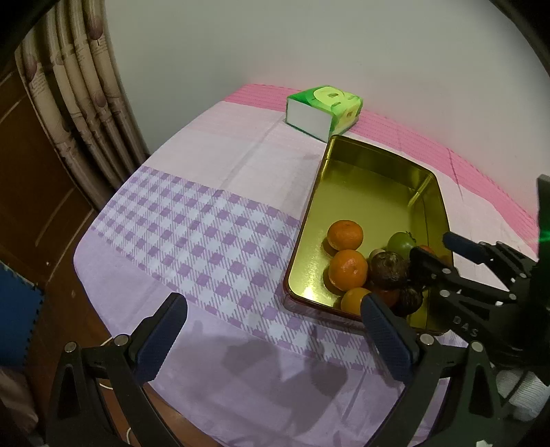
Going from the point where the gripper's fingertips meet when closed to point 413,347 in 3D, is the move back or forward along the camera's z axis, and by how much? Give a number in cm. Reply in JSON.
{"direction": "back", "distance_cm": 7.1}

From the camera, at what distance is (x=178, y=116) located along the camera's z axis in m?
0.684

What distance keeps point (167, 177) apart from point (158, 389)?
280 millimetres

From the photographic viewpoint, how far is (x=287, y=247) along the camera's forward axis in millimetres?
230

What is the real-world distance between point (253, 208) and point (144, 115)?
0.914 metres

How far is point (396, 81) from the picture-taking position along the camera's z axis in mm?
332

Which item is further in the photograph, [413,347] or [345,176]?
[345,176]

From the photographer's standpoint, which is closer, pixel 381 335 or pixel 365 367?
pixel 381 335

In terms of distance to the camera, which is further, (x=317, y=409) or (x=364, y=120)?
(x=364, y=120)

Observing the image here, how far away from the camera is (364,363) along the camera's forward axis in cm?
16.7

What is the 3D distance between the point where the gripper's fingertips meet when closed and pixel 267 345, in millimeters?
84

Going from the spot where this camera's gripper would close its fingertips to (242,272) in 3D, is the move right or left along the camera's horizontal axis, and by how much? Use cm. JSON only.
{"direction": "left", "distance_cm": 3.2}

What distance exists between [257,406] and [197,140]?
1.279 feet

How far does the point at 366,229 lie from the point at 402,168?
0.126m

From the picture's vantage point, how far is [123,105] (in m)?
0.669

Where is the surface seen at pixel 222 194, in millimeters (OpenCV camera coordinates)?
(-66, -51, 265)

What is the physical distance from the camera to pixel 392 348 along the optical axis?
68mm

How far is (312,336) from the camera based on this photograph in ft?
0.605

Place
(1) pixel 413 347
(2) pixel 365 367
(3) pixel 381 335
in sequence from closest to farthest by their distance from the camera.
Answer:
(1) pixel 413 347 → (3) pixel 381 335 → (2) pixel 365 367

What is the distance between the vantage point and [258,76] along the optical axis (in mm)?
464

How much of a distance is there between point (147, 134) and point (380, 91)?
1016mm

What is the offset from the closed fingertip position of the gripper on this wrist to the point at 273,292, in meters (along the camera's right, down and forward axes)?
(0.000, 0.022, 0.074)

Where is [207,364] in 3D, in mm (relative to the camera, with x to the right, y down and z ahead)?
(-62, 122, 165)

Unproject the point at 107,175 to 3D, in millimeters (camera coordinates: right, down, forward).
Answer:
(-803, -283, 766)

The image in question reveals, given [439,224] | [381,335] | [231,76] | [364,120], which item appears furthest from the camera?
[231,76]

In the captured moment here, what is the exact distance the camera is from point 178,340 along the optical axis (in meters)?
0.174

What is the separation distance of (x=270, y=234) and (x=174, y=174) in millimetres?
180
